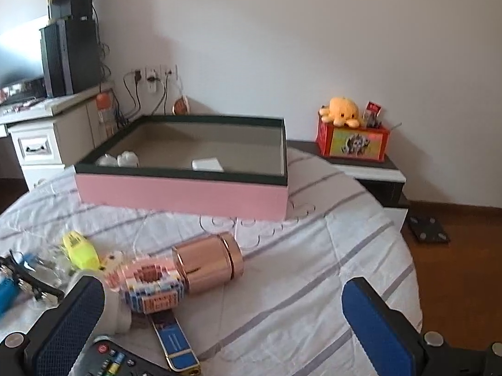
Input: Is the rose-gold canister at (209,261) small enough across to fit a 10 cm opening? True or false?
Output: True.
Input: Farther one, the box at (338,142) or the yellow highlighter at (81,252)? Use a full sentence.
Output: Measured from the camera, the farther of the box at (338,142) and the yellow highlighter at (81,252) is the box.
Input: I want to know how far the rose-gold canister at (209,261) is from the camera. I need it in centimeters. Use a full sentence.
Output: The rose-gold canister at (209,261) lies at roughly 23.3 cm from the camera.
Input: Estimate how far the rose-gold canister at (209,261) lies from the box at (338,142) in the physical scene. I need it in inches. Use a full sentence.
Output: The distance separating the box at (338,142) and the rose-gold canister at (209,261) is roughly 45.3 in.
